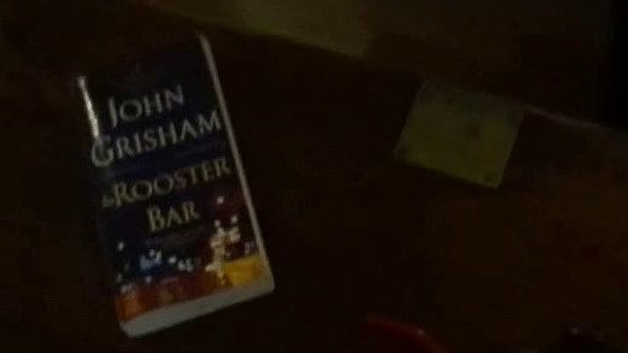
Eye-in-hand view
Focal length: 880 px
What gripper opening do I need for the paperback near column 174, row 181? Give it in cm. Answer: 10.4
